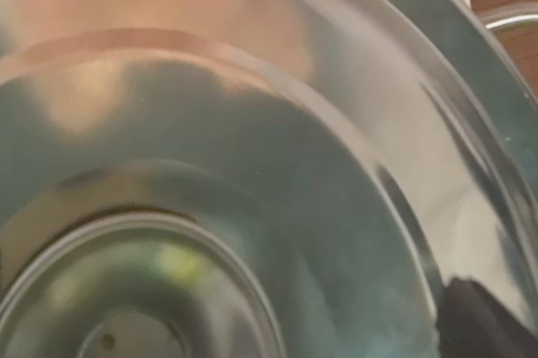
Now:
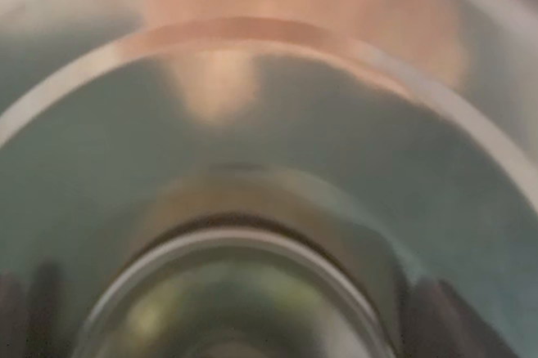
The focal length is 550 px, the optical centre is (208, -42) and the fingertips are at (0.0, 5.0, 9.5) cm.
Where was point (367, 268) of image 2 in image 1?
[240, 236]
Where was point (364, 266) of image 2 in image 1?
[238, 234]
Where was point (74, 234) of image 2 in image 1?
out of view
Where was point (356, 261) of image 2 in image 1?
[232, 232]
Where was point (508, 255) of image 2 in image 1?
[350, 214]
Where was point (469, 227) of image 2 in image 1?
[321, 194]
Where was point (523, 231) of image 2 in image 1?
[361, 194]
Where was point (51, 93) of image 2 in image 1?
out of view
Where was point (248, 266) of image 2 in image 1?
[141, 246]
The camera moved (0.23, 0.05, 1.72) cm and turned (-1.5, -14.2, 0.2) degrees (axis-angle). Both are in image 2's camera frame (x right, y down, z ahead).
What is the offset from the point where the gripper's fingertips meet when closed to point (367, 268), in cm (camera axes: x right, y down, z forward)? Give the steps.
Match in image 1: (240, 236)
Lens distortion: small
With the camera's turn undone = (240, 236) rotated by (1.5, 14.2, -0.2) degrees = (381, 230)
Shift in y = 230 - 268 = -38 px
Pixels from centre = 230 - (-42) = 272 px
Depth = (focal length * move down - pixels from centre * move ahead) / shift = (550 * 0.05 - 272 * 1.72) / (-38) = (27.5 - 467.84) / (-38) = -440.34 / (-38) = 11.6 cm
Right of the camera ≈ 3.3 cm
Down from the camera ≈ 6.1 cm
Offset = (right, down, depth) - fingertips = (3.3, 6.1, 11.6) - (0.0, 5.0, 9.5) = (3.3, 1.1, 2.1) cm
If I closed now, would that point be between the fingertips? no
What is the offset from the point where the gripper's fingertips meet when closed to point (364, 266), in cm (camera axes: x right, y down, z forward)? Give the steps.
Match in image 1: (238, 234)
Lens distortion: small
With the camera's turn undone = (238, 234) rotated by (1.5, 14.2, -0.2) degrees = (379, 228)
Shift in y = 228 - 266 = -38 px
Pixels from centre = 228 - (-42) = 270 px
Depth = (focal length * move down - pixels from centre * move ahead) / shift = (550 * 0.05 - 270 * 1.72) / (-38) = (27.5 - 464.4) / (-38) = -436.9 / (-38) = 11.5 cm
Right of the camera ≈ 3.3 cm
Down from the camera ≈ 6.0 cm
Offset = (right, down, depth) - fingertips = (3.3, 6.0, 11.5) - (0.0, 5.0, 9.5) = (3.3, 1.0, 2.0) cm
If I closed now, would that point be between the fingertips? maybe
